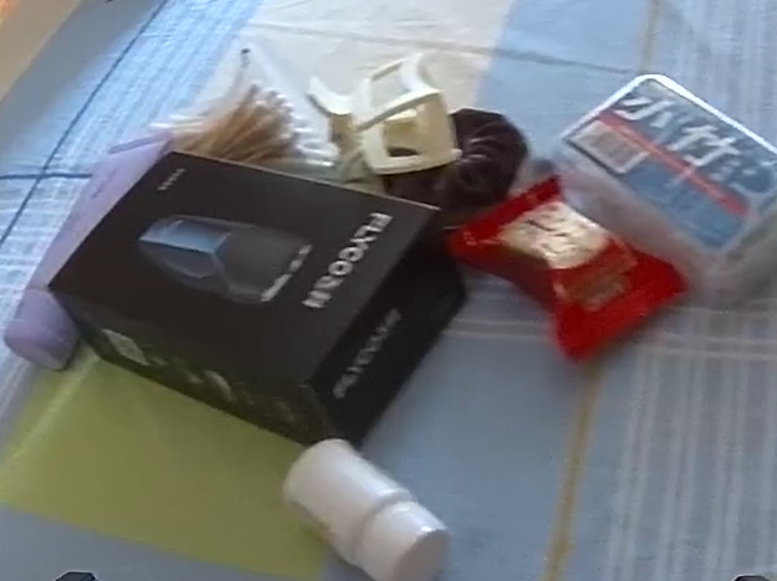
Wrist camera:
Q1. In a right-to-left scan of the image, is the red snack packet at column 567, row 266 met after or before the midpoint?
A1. Before

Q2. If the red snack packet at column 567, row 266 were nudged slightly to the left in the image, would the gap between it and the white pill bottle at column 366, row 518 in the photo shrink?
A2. Yes

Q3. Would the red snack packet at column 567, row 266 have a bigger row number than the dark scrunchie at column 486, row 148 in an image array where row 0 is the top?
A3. Yes

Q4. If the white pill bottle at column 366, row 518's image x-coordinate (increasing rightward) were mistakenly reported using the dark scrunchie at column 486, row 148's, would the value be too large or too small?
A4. Too large

